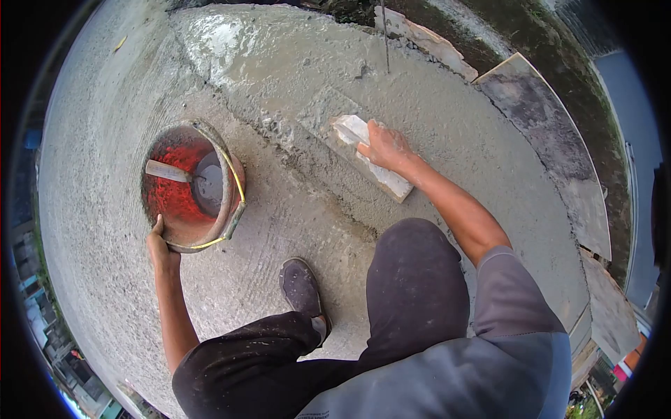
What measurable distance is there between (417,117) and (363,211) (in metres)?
0.298

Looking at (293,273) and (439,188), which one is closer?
(439,188)

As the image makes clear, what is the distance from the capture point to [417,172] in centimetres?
38.9

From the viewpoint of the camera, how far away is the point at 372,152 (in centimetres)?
43.0

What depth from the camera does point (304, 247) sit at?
56.2 cm

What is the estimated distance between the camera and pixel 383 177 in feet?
1.684

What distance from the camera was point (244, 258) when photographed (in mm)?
566

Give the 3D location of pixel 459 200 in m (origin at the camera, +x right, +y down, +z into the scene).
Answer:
(0.215, -0.032, 0.347)

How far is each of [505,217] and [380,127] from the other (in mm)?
513

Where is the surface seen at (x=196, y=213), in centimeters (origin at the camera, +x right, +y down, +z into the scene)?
(-39.7, -1.2, 49.3)

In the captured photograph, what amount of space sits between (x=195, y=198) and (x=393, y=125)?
59.1 cm

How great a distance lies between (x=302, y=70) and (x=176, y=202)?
49.3 centimetres

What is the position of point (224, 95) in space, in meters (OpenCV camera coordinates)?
(-0.343, -0.359, 0.484)

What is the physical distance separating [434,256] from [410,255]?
0.034 metres

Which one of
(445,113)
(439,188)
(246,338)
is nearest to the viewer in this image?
(246,338)

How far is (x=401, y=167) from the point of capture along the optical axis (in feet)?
1.318

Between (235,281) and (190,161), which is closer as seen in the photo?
(190,161)

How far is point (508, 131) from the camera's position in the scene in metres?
0.519

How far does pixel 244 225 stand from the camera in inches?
21.52

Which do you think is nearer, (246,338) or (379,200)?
(246,338)

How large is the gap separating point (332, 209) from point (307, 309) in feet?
0.873

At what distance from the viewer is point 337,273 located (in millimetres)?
578

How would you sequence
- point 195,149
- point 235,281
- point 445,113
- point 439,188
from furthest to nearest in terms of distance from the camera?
point 235,281 > point 445,113 > point 195,149 > point 439,188
